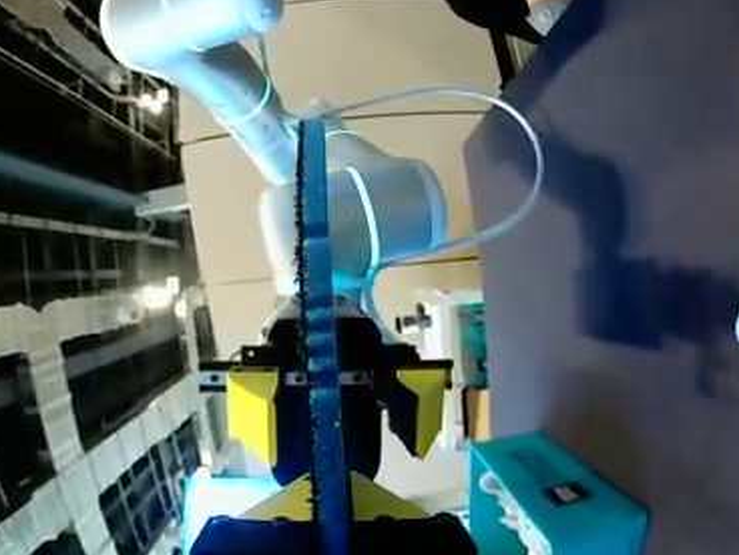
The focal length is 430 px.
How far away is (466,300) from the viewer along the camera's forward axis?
6.261 ft

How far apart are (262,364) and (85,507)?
5778 mm

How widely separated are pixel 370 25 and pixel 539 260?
1.98 metres

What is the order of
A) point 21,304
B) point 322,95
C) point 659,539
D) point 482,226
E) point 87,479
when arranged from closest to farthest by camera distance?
point 659,539, point 482,226, point 322,95, point 21,304, point 87,479

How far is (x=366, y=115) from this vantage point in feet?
7.03

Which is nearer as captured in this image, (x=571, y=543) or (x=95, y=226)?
(x=571, y=543)

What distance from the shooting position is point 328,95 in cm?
211.7

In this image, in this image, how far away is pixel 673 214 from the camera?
34.8cm

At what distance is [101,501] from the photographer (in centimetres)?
423.0

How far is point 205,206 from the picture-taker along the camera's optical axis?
2.14m

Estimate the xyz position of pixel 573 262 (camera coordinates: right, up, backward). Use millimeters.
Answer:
(301, 27, -577)

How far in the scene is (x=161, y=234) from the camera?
22.144ft

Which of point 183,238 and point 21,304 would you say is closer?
point 21,304

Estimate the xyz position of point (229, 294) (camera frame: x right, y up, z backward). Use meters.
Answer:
(-0.779, -0.090, -2.288)

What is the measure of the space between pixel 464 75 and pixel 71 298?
17.124 feet

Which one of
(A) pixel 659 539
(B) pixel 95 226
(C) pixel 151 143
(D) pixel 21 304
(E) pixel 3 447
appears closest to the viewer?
(A) pixel 659 539

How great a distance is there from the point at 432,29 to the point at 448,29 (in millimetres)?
96

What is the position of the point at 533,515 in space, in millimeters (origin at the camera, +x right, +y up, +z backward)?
(207, -285, -433)

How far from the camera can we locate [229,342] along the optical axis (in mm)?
2363

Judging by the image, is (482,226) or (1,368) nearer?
(482,226)

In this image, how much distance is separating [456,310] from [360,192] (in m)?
1.62

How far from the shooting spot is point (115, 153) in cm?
560.6

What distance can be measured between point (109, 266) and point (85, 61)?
3.19 m
